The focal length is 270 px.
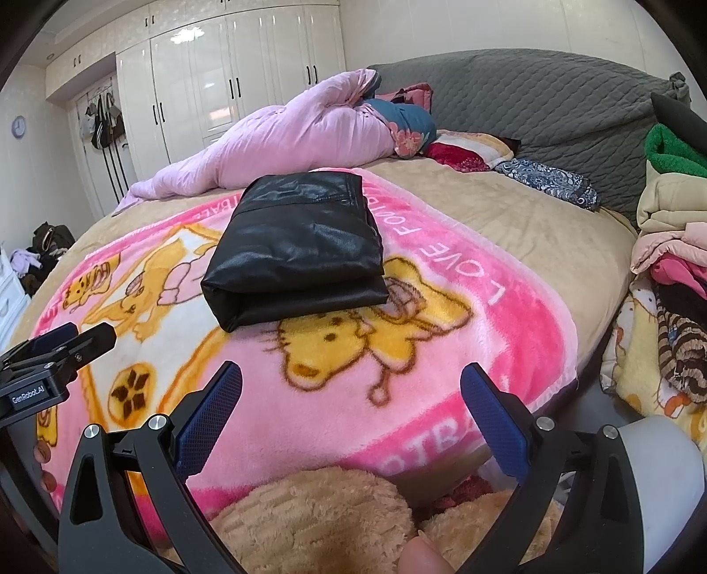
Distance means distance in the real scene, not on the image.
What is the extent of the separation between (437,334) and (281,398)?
6.22 inches

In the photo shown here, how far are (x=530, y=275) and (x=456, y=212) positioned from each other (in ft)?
0.856

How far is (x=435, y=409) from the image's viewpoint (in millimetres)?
210

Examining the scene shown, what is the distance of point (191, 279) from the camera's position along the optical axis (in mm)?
417

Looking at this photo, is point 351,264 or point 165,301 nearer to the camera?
point 351,264

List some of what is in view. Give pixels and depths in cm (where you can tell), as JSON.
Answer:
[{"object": "pink cartoon blanket", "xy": [420, 353], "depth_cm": 24.1}, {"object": "black leather-like garment", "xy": [301, 247], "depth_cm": 28.2}, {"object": "grey headboard", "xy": [553, 97]}, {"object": "tan fuzzy sleeve", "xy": [318, 521], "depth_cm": 12.1}]

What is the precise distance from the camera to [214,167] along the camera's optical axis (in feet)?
2.839

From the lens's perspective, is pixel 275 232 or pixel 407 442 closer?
pixel 407 442

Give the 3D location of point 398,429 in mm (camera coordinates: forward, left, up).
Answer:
(200, -39, -115)

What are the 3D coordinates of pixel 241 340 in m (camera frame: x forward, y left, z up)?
(0.285, 0.124, -0.057)

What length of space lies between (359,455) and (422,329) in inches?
5.35

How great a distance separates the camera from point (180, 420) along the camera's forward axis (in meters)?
0.067

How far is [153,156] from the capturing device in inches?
74.99

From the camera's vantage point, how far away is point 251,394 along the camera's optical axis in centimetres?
22.2

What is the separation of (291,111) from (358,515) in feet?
3.342

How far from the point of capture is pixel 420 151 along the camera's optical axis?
104.8cm

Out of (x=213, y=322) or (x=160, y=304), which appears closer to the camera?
(x=213, y=322)

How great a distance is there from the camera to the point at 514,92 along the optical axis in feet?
2.534
